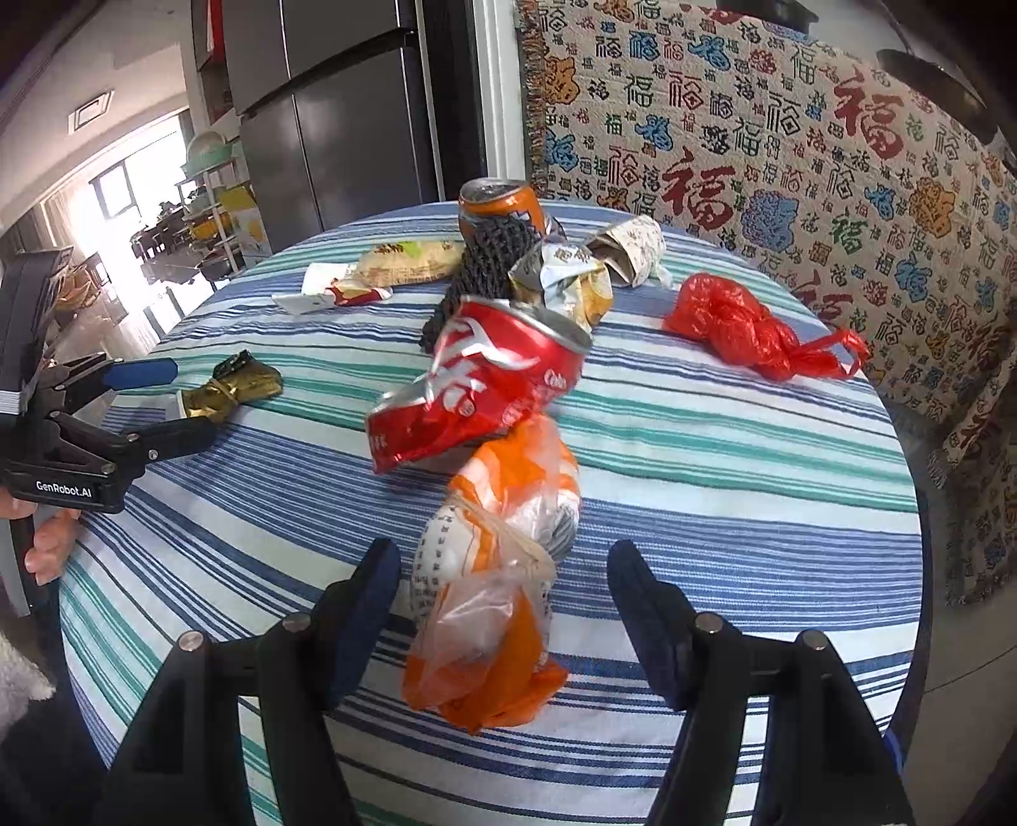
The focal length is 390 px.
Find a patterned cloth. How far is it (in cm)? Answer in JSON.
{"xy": [757, 494], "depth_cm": 15.6}
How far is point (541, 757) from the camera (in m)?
0.098
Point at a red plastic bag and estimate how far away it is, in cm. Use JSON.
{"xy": [715, 311], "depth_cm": 20.9}
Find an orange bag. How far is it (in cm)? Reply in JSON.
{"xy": [478, 663], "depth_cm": 8.1}
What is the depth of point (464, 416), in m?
0.117
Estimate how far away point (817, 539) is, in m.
0.137
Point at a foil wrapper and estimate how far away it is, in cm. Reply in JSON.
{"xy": [248, 382], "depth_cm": 18.7}
